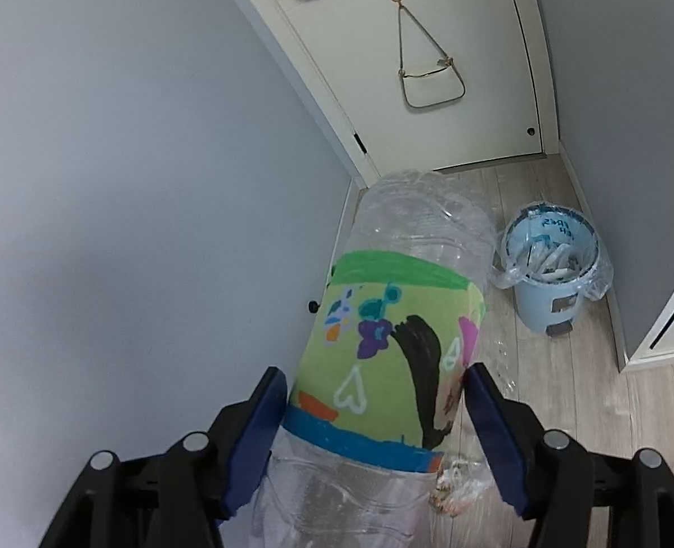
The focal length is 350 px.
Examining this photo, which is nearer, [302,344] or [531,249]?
[531,249]

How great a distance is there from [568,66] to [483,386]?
3.616ft

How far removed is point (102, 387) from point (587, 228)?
110.5 cm

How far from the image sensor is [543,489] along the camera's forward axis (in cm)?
5.5

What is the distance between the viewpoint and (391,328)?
0.102 metres

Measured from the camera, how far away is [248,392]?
886 mm

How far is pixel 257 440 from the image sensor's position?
8.6 centimetres

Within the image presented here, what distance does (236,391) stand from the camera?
0.847 metres

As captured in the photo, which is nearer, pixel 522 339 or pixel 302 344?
pixel 522 339

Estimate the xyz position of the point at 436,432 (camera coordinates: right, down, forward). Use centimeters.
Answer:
(2.9, 4.8, 9.5)

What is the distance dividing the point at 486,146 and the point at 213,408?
1.365 m

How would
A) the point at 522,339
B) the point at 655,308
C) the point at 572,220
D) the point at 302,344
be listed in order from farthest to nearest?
1. the point at 302,344
2. the point at 522,339
3. the point at 572,220
4. the point at 655,308

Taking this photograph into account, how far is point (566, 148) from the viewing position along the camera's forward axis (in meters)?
1.085

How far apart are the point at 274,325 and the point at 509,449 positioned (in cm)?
98.3

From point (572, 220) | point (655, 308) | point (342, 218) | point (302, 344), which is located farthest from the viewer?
point (342, 218)

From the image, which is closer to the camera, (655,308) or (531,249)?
(655,308)

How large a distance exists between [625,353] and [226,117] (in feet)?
4.186

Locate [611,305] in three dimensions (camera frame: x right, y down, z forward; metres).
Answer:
(0.797, 0.082, 0.781)

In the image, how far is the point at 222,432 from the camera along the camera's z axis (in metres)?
0.081

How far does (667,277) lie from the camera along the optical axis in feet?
1.359

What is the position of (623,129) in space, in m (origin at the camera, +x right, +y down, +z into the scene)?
(0.587, -0.321, 0.497)

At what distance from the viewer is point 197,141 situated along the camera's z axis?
0.796 m

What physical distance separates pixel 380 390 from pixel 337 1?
48.22 inches
